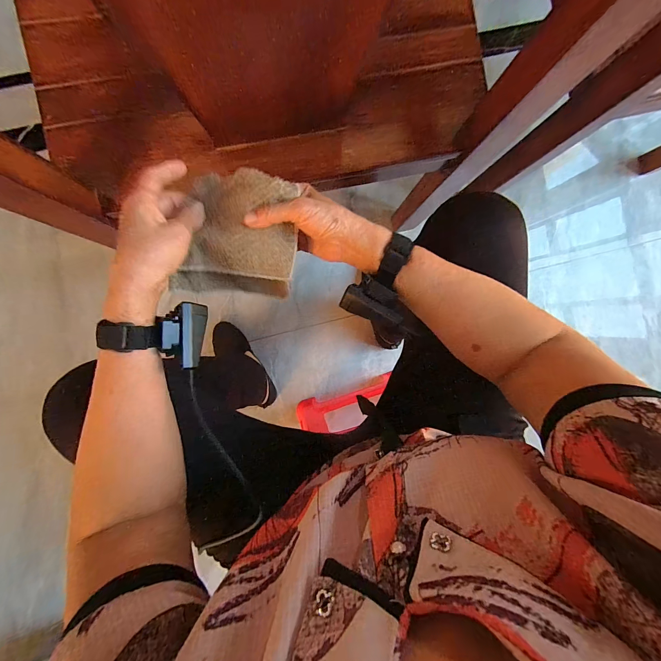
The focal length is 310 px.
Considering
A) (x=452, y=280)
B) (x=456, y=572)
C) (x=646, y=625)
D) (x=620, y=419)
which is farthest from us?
(x=452, y=280)

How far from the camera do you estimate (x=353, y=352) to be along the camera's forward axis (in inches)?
33.70

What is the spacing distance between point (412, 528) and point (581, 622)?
3.83 inches

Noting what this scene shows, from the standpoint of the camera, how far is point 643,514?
15.3 centimetres

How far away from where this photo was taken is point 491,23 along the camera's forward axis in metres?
0.860

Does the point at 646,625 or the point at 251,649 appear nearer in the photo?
the point at 646,625

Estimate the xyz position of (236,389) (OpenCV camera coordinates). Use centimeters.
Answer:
(-25.1, 15.6, 82.3)

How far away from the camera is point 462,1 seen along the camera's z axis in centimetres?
44.4

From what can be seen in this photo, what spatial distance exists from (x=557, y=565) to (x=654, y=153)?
1.233 metres

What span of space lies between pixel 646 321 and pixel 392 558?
3.740ft

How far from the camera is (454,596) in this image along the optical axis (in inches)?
5.94

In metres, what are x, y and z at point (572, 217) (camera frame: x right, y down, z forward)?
(0.709, -0.333, 0.907)

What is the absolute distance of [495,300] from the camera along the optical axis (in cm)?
31.4

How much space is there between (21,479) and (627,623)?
1.326 metres

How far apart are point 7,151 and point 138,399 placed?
0.915ft

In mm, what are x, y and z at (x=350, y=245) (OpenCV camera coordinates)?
(22, -93, 337)

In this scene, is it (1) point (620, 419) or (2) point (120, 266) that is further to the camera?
(2) point (120, 266)

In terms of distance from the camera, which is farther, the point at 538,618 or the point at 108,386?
the point at 108,386

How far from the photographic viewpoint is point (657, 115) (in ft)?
2.759

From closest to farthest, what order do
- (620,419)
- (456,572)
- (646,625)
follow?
(646,625)
(456,572)
(620,419)

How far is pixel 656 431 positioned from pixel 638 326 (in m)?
1.000

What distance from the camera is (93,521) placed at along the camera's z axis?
0.273 meters

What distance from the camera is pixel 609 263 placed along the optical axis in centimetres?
89.4
